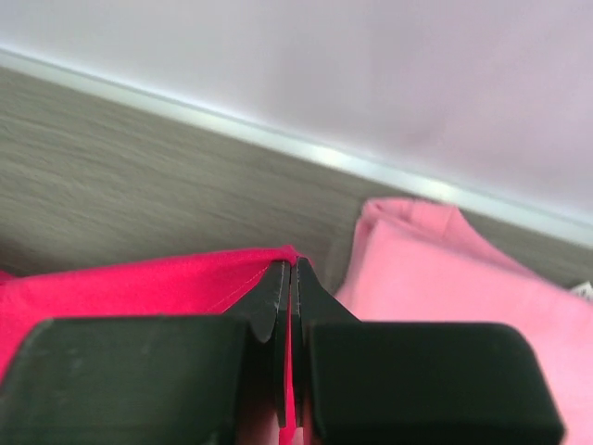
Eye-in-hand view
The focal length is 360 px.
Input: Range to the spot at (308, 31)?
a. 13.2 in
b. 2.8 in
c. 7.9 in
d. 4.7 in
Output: c
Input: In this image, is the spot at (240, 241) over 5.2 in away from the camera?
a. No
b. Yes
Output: b
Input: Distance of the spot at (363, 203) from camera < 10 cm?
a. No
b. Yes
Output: a
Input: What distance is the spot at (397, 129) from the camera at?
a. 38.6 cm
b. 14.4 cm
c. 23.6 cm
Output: c
